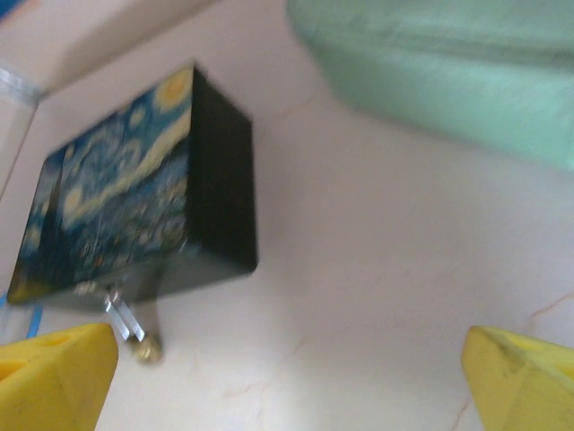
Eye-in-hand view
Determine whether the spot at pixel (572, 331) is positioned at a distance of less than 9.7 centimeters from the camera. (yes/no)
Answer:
No
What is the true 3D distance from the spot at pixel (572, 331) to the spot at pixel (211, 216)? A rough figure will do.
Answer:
23 centimeters
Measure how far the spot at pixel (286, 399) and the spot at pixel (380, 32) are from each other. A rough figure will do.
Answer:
24 centimeters
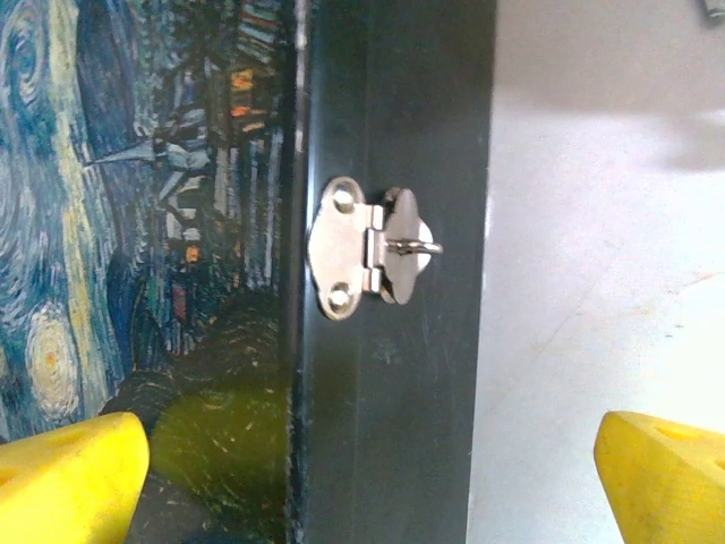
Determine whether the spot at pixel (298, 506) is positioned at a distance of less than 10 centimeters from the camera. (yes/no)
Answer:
Yes
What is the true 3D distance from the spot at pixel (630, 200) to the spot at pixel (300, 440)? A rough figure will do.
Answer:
10 centimeters
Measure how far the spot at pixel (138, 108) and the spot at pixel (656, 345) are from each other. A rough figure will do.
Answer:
13 centimeters
